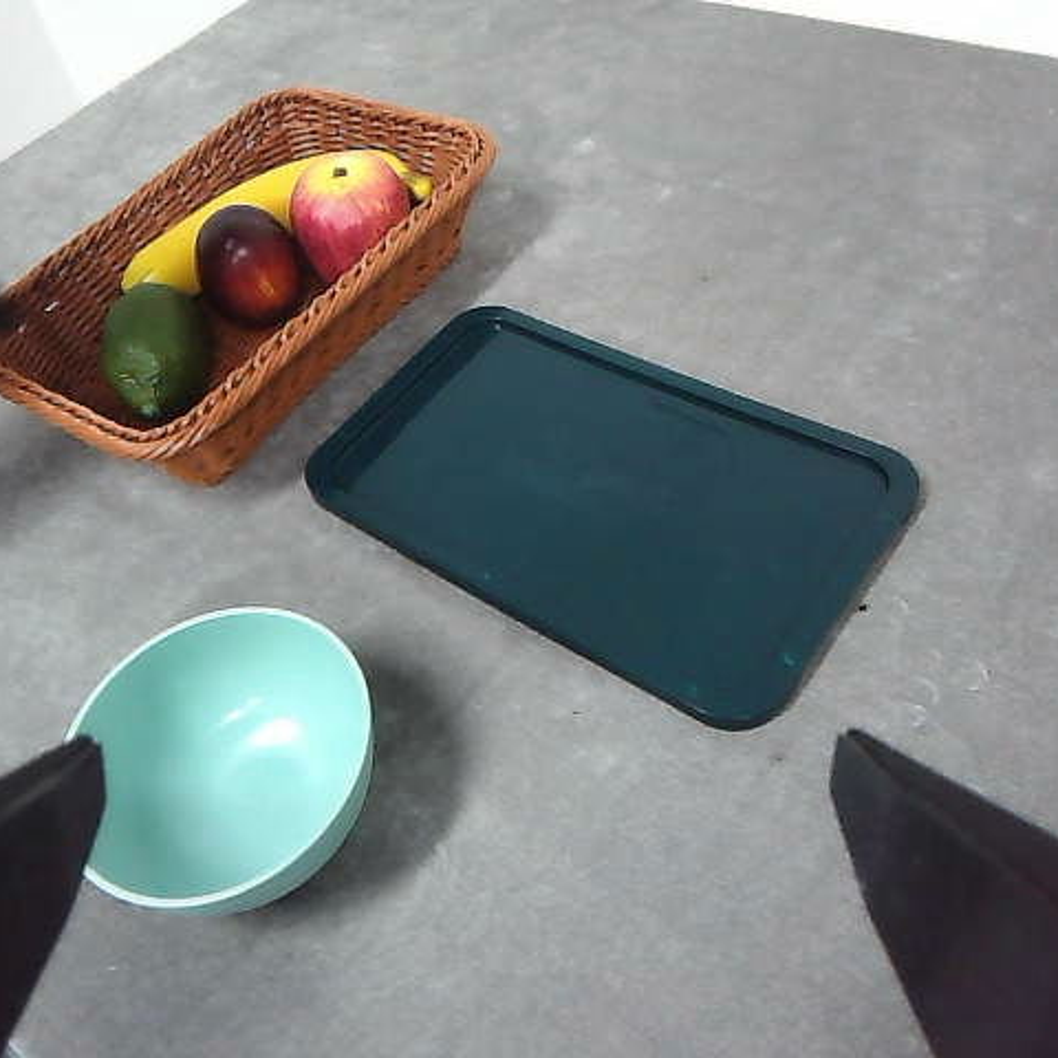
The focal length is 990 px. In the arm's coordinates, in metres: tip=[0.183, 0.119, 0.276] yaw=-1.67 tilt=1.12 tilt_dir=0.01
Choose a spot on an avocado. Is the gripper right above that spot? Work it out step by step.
Avocado: pixel (157, 344)
Spot straight below the gripper: below the image
Error right in the image: about -0.199 m
Error up in the image: about 0.350 m
Image right, in the arm's axes = (cos(yaw), sin(yaw)) = (cos(-1.67), sin(-1.67)) = (-0.099, -0.995)
Image up, in the arm's axes = (-sin(yaw), cos(yaw)) = (0.995, -0.099)
Move = error right * image right + error up * image up = -0.199 * (-0.099, -0.995) + 0.350 * (0.995, -0.099) = (0.368, 0.163) m
New position = tip + move = (0.183, 0.119) + (0.368, 0.163) = (0.551, 0.282) m
Distance to move = sqrt(0.368^2 + 0.163^2) = 0.402 m
Lined up (within 0.02 m)? 0.402 >= 0.02, so no
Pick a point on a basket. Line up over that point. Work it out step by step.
Basket: pixel (408, 245)
Spot straight below the gripper: below the image
Error right in the image: about -0.070 m
Error up in the image: about 0.409 m
Image right, in the arm's axes = (cos(yaw), sin(yaw)) = (cos(-1.67), sin(-1.67)) = (-0.099, -0.995)
Image up, in the arm's axes = (-sin(yaw), cos(yaw)) = (0.995, -0.099)
Move = error right * image right + error up * image up = -0.070 * (-0.099, -0.995) + 0.409 * (0.995, -0.099) = (0.414, 0.029) m
New position = tip + move = (0.183, 0.119) + (0.414, 0.029) = (0.597, 0.148) m
Distance to move = sqrt(0.414^2 + 0.029^2) = 0.415 m
Lined up to begin with (within 0.02 m)? 0.415 >= 0.02, so no
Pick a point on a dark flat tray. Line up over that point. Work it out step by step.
Dark flat tray: pixel (616, 497)
Spot straight below the gripper: below the image
Error right in the image: about 0.021 m
Error up in the image: about 0.269 m
Image right, in the arm's axes = (cos(yaw), sin(yaw)) = (cos(-1.67), sin(-1.67)) = (-0.099, -0.995)
Image up, in the arm's axes = (-sin(yaw), cos(yaw)) = (0.995, -0.099)
Move = error right * image right + error up * image up = 0.021 * (-0.099, -0.995) + 0.269 * (0.995, -0.099) = (0.266, -0.048) m
New position = tip + move = (0.183, 0.119) + (0.266, -0.048) = (0.449, 0.071) m
Distance to move = sqrt(0.266^2 + (-0.048)^2) = 0.270 m
Lined up to begin with (within 0.02 m)? 0.270 >= 0.02, so no
